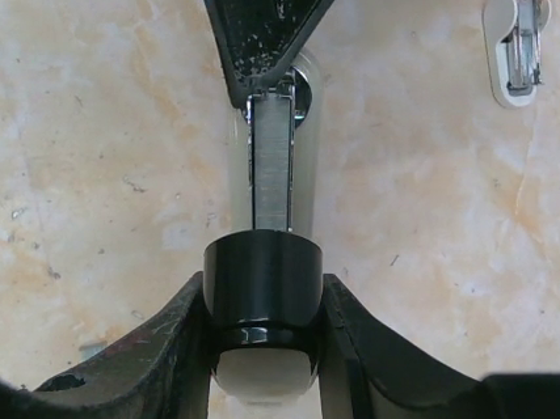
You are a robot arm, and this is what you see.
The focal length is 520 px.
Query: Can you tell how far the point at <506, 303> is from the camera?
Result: 0.310 meters.
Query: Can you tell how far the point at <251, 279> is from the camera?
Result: 0.112 meters.
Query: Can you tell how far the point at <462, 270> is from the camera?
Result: 0.300 meters.
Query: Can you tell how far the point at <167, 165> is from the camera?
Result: 0.250 meters.
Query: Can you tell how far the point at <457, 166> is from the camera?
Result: 0.300 meters.
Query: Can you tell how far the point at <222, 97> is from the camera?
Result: 0.259 meters.
